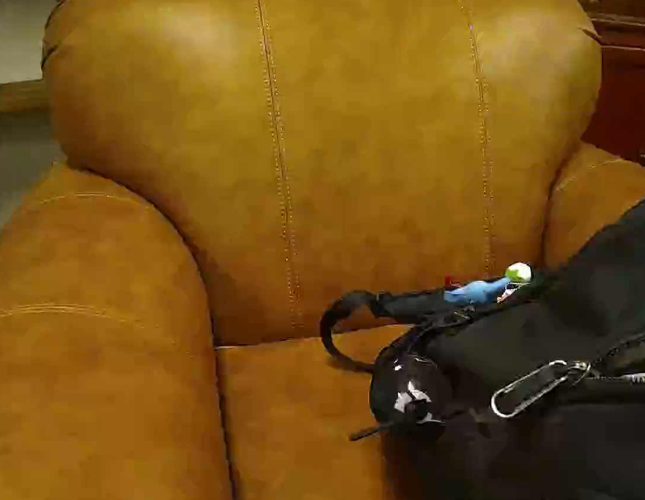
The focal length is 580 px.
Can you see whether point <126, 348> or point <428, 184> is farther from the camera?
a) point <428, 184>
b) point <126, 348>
a
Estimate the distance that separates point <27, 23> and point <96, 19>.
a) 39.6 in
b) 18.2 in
a
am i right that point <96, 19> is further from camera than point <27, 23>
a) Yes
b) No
b
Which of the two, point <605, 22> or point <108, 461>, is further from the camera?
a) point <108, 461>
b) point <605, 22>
b
